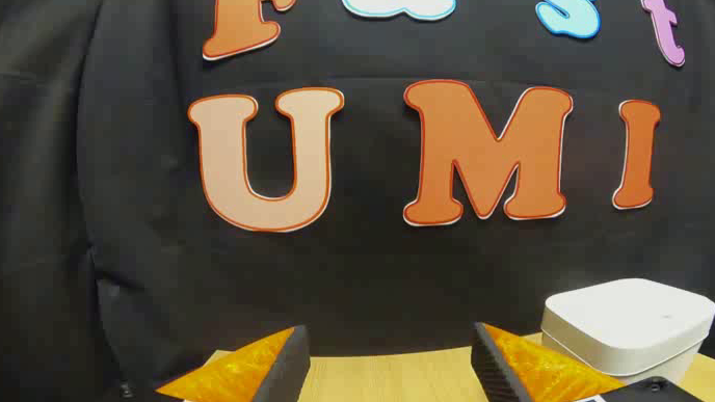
What depth would a depth sensor at the camera report for the surface at x=461, y=102?
A: 103.0 centimeters
B: 55.9 centimeters
-> B
What depth would a depth sensor at the camera report for the surface at x=535, y=23?
A: 89.6 centimeters
B: 52.0 centimeters
-> B
What depth would a depth sensor at the camera report for the surface at x=194, y=247?
A: 61.3 centimeters
B: 33.1 centimeters
-> A
What depth would a depth sensor at the camera report for the surface at x=276, y=314?
A: 114.4 centimeters
B: 62.9 centimeters
-> B
What depth would a depth sensor at the camera report for the surface at x=528, y=258?
A: 97.1 centimeters
B: 246.5 centimeters
C: 60.9 centimeters
D: 154.7 centimeters
-> C
